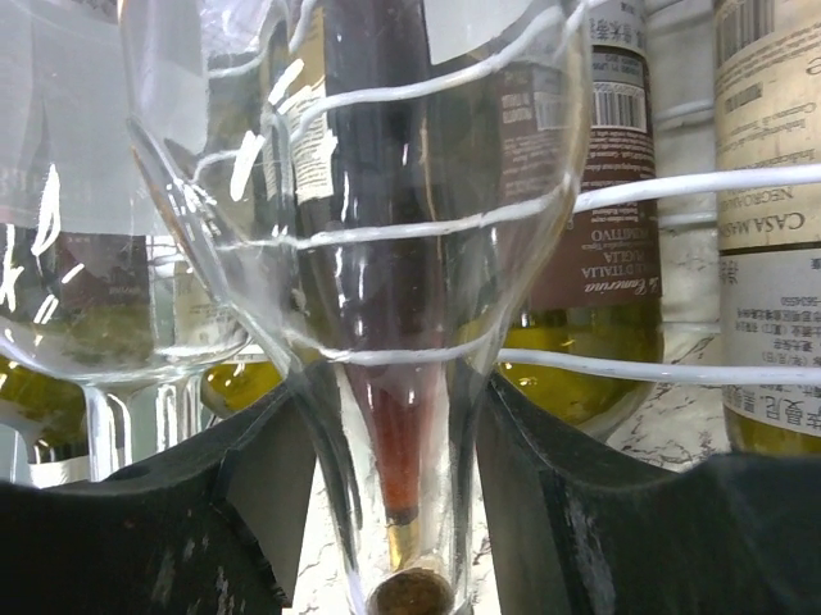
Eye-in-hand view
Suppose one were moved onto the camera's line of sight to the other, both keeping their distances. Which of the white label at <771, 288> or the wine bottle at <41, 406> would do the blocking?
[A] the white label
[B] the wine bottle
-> A
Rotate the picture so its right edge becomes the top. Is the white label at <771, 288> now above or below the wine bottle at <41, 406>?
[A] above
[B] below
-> A
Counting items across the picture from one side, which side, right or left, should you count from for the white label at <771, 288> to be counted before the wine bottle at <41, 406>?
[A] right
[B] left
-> A
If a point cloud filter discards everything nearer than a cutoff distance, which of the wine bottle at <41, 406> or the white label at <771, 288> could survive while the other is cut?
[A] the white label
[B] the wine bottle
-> B
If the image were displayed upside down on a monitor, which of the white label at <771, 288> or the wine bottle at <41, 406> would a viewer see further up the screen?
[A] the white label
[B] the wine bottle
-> B
